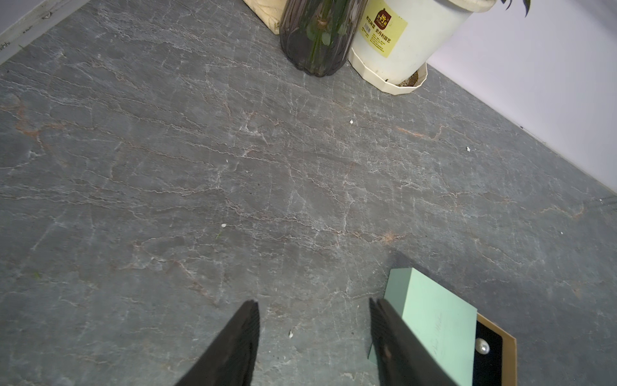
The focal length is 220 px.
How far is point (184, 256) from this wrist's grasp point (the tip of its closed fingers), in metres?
0.149

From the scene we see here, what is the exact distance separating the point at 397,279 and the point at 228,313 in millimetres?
175

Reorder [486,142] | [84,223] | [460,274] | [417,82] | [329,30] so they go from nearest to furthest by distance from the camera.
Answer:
[84,223], [329,30], [460,274], [417,82], [486,142]

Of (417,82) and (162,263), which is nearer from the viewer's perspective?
(162,263)

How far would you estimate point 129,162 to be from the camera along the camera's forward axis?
0.661 feet

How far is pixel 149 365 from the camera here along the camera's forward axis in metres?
0.164

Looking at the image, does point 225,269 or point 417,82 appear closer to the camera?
point 225,269

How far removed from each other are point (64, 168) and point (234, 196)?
13.9cm

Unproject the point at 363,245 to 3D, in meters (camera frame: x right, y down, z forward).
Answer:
(0.063, 0.061, 0.256)

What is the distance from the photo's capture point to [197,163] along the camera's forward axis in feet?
0.728

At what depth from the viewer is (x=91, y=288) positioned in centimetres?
16.6

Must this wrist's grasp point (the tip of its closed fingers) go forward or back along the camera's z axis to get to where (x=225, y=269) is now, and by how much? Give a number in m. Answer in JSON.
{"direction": "forward", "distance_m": 0.105}

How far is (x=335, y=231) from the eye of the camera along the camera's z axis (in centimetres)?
25.0

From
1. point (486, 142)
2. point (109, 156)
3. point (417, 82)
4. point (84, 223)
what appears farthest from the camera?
point (486, 142)

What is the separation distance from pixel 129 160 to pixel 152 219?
59 millimetres

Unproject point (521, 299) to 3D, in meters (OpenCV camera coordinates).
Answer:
(0.307, 0.149, 0.315)

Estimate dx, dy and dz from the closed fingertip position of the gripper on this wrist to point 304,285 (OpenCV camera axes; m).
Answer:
(-0.006, 0.040, 0.124)

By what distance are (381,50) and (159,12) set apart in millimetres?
291

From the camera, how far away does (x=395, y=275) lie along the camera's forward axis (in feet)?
0.802

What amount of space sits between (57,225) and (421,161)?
1.351ft

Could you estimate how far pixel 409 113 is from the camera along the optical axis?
363mm

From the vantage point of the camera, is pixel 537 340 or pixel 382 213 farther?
pixel 537 340

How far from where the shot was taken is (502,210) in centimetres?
36.6

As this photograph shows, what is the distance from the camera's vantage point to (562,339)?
318 millimetres

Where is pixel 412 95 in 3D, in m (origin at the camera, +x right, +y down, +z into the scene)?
(0.181, -0.158, 0.383)

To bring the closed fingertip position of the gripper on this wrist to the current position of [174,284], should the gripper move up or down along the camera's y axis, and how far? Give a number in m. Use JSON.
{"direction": "down", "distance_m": 0.025}

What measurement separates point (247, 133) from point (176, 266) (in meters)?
0.145
